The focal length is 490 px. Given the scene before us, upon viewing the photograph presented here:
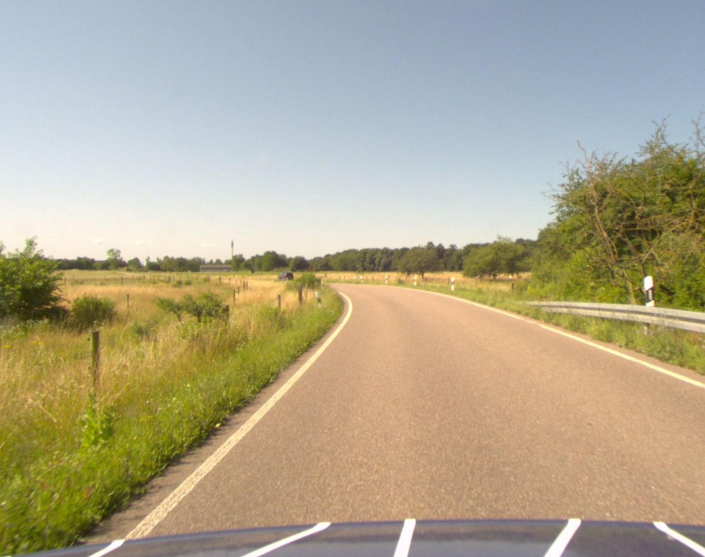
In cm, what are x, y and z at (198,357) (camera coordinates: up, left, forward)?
(-162, 304, 1047)

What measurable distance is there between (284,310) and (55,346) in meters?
8.01

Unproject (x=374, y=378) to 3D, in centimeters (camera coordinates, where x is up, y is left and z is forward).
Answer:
(-158, -43, 771)

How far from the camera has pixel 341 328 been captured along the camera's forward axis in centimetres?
1486

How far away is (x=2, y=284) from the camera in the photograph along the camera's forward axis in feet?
62.5

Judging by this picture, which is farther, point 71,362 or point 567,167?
point 567,167

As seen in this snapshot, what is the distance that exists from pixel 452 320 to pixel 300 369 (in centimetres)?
773

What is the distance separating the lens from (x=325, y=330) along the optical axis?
13.6 meters

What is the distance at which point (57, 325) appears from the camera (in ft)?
67.3

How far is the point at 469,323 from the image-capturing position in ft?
47.2

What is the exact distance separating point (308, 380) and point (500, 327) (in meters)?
7.22

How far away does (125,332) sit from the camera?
20.0 m

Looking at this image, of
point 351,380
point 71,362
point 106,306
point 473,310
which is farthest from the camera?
point 106,306

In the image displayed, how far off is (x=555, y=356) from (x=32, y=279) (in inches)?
749

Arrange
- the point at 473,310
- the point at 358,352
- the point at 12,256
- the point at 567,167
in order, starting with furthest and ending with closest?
the point at 12,256
the point at 473,310
the point at 567,167
the point at 358,352

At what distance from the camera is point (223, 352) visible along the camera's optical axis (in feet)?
36.3

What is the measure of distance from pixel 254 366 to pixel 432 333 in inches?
213

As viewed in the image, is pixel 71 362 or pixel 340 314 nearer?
pixel 71 362

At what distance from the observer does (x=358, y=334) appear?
43.3ft

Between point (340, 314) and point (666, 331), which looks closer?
point (666, 331)

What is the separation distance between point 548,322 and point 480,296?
11.9 metres

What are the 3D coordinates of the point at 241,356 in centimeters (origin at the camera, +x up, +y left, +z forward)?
(-158, 213, 1019)

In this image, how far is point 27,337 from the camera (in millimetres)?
18487
